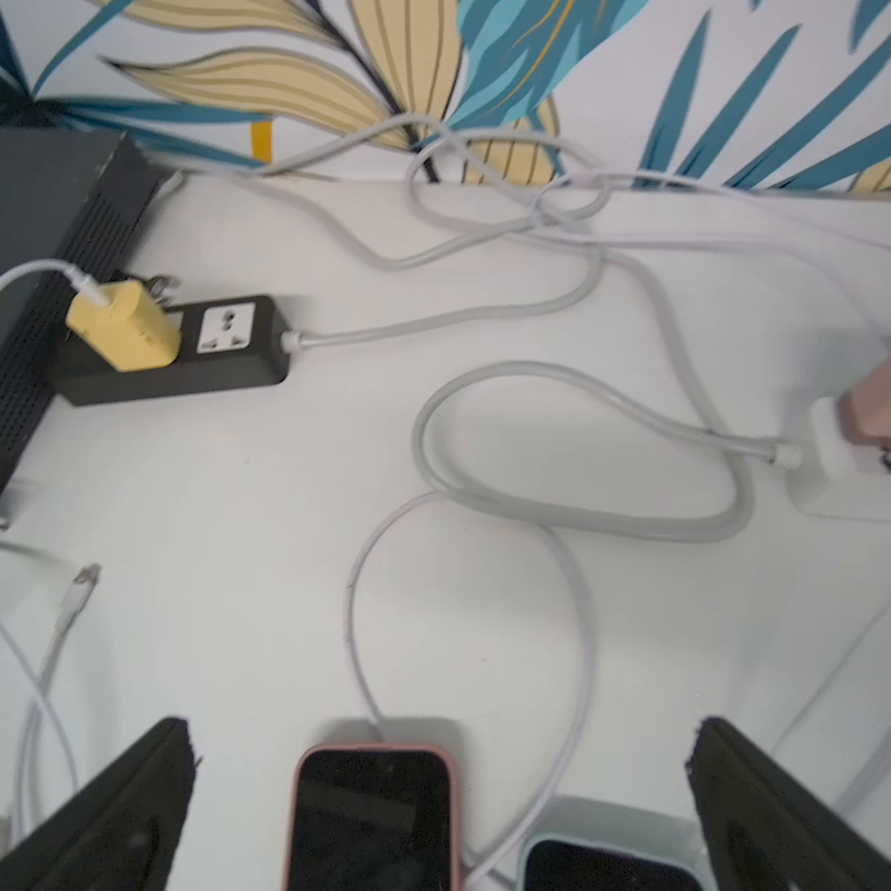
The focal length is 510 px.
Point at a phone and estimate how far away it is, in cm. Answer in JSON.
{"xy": [372, 831], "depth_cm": 22.0}
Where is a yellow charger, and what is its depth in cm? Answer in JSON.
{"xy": [127, 329], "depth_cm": 29.6}
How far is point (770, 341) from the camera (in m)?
0.321
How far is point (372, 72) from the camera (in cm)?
38.5
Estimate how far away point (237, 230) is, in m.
0.422
